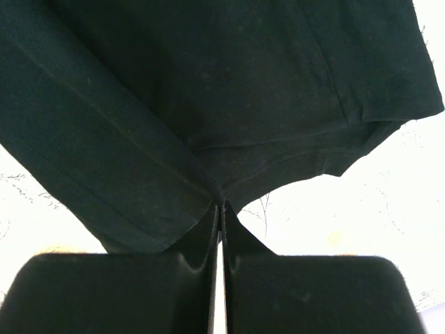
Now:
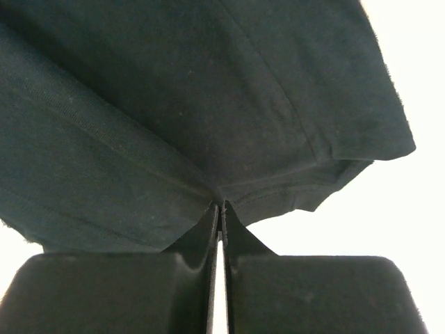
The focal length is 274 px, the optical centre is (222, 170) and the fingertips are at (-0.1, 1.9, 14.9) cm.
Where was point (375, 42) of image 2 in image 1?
[411, 3]
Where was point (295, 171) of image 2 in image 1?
[326, 132]
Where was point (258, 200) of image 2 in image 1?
[289, 161]
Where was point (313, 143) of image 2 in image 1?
[344, 105]
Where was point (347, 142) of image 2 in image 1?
[377, 102]
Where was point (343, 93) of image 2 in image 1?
[377, 53]
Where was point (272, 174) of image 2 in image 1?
[306, 133]
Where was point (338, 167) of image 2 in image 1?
[366, 131]
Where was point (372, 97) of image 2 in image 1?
[405, 56]
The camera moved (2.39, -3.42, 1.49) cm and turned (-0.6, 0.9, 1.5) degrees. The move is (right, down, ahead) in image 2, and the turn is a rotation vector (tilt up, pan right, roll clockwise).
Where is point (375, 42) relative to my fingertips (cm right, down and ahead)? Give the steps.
Match in image 1: (411, 3)
Lens distortion: small
Without the rotation = (411, 3) rotated by (0.6, -0.9, -1.5) degrees = (401, -4)
Parallax in y = -4 − 42 = -46 px
Pixels from centre = -4 − 170 = -174 px
Depth = (focal length × move down − pixels from centre × move ahead) ÷ parallax = (274 × (-3.42) − (-174) × 1.49) ÷ (-46) = (-937.08 − (-259.26)) ÷ (-46) = -677.82 ÷ (-46) = 14.7 cm
Right of the camera ≈ 8.3 cm
Down from the camera ≈ -7.0 cm
From the fingertips = (right, down, depth) − fingertips = (8.3, -7.0, 14.7) − (-0.1, 1.9, 14.9) = (8.4, -8.9, -0.2) cm
If I closed now, would that point be between the fingertips? no
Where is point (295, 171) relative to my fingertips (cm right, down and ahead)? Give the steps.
Match in image 1: (326, 132)
Lens distortion: small
Without the rotation = (326, 132) rotated by (0.6, -0.9, -1.5) degrees = (320, 127)
Parallax in y = 127 − 171 = -44 px
Pixels from centre = 127 − 170 = -43 px
Depth = (focal length × move down − pixels from centre × move ahead) ÷ parallax = (274 × (-3.42) − (-43) × 1.49) ÷ (-44) = (-937.08 − (-64.07)) ÷ (-44) = -873.01 ÷ (-44) = 19.8 cm
Right of the camera = (x − centre x) × depth ÷ focal length = (295 − 222) × 19.8 ÷ 274 = 5.3 cm
Down from the camera = (y − centre y) × depth ÷ focal length = (171 − 170) × 19.8 ÷ 274 = 0.1 cm
From the fingertips = (right, down, depth) − fingertips = (5.3, 0.1, 19.8) − (-0.1, 1.9, 14.9) = (5.4, -1.8, 4.9) cm
If I closed now, would that point be between the fingertips? no
